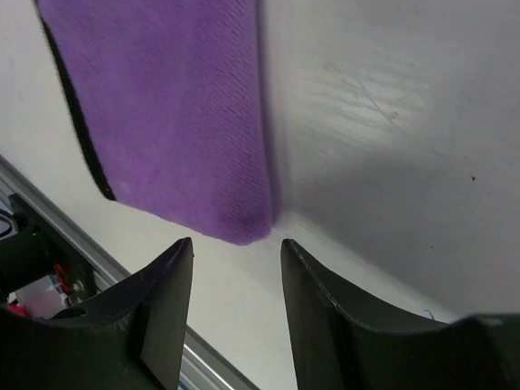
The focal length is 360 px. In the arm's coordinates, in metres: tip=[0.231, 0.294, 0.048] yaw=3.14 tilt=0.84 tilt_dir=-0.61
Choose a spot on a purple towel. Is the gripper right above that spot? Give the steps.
Purple towel: pixel (158, 56)
Where the gripper would land: (287, 218)
Gap right in the image: about -0.066 m
Gap up in the image: about 0.072 m
Image right, in the arm's axes = (cos(yaw), sin(yaw)) = (cos(3.14), sin(3.14)) = (-1.000, 0.002)
Image up, in the arm's axes = (-sin(yaw), cos(yaw)) = (-0.002, -1.000)
Move = gap right * image right + gap up * image up = -0.066 * (-1.000, 0.002) + 0.072 * (-0.002, -1.000) = (0.066, -0.072) m
Target = tip + move = (0.231, 0.294) + (0.066, -0.072) = (0.297, 0.222) m
Distance to move = sqrt(0.066^2 + (-0.072)^2) = 0.098 m
Lined up (within 0.02 m)? 0.098 >= 0.02, so no
